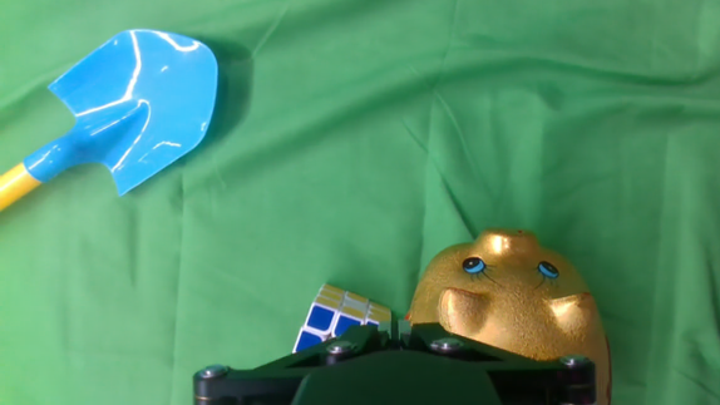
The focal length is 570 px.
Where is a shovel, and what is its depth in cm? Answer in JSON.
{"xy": [138, 90], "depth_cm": 41.2}
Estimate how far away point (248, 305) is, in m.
0.422
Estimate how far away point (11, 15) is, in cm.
42.1
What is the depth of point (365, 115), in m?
0.422
